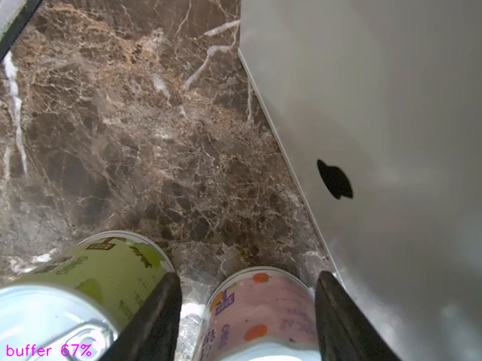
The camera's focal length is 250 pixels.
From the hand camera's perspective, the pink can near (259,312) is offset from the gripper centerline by 1.5 cm down.
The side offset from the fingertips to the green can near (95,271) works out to 6.1 cm left.
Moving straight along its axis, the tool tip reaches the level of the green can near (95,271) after 0.9 cm.
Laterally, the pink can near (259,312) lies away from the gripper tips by 0.6 cm right.
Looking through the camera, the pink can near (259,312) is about 10.2 cm away.
